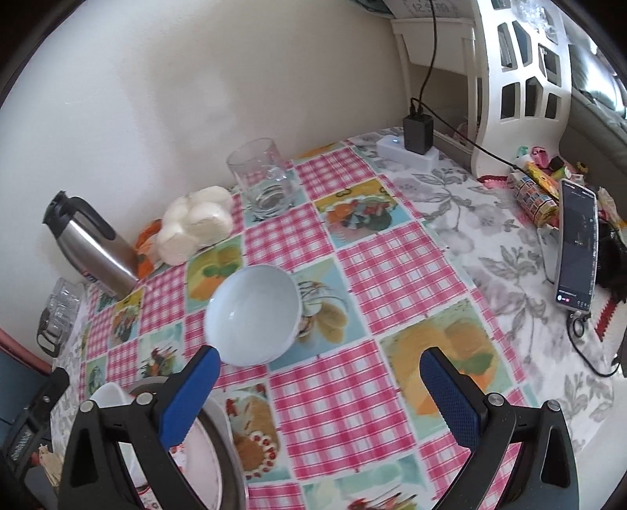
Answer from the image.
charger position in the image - x=417, y=130
